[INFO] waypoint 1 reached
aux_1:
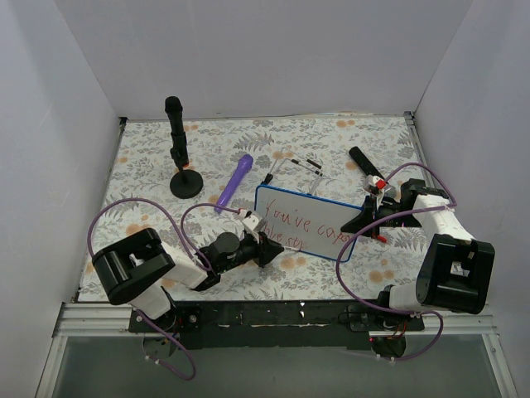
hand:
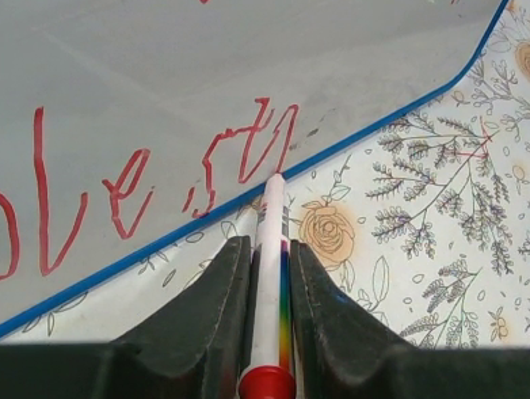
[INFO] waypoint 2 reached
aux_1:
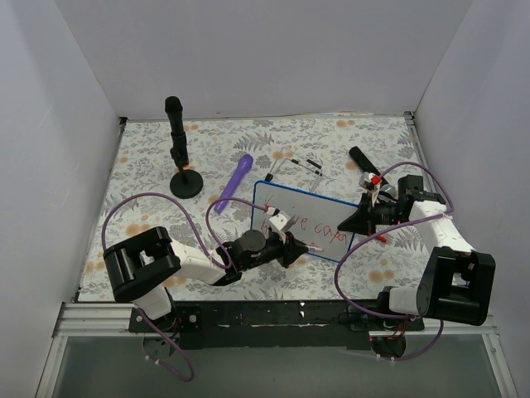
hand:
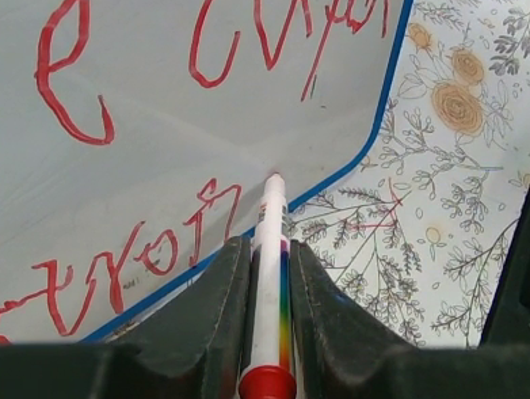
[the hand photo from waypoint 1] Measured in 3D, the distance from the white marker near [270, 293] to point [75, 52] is 66 millimeters.
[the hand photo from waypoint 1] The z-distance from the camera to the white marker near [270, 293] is 117 millimeters.
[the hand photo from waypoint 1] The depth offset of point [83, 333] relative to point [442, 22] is -52 millimeters.
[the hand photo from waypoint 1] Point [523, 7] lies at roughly 369 millimeters from the camera.
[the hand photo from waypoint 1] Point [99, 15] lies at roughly 110 millimeters from the camera.
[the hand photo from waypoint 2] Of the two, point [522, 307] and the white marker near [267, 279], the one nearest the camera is the white marker near [267, 279].
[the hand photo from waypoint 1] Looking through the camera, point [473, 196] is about 274 millimeters away.
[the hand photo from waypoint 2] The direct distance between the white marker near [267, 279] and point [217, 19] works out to 73 millimeters.
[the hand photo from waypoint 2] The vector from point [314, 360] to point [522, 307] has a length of 258 millimeters.
